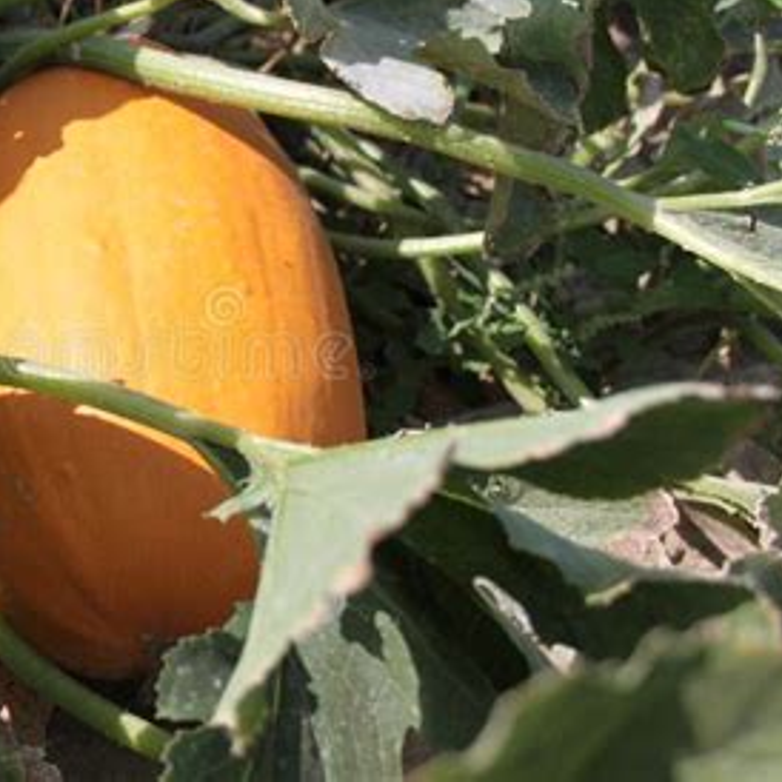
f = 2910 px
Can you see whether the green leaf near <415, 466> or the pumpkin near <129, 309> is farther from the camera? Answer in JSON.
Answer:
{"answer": "pumpkin"}
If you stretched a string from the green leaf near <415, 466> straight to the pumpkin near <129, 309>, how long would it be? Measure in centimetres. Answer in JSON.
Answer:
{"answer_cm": 36.4}
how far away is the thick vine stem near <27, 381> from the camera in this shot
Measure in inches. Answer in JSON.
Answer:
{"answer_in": 59.1}
